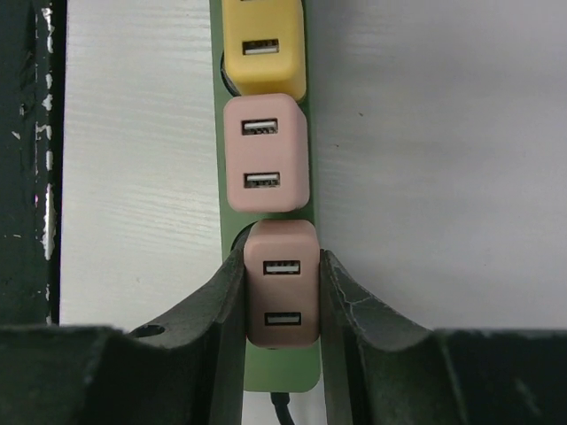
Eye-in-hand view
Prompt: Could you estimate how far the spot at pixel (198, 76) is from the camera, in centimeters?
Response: 21.3

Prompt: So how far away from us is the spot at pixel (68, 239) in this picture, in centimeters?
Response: 23.6

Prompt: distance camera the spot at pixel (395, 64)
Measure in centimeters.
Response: 19.8

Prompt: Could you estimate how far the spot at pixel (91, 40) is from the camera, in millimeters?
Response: 219

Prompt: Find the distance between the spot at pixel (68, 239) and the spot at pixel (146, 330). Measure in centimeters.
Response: 19.4

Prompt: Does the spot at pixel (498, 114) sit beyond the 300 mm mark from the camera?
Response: no

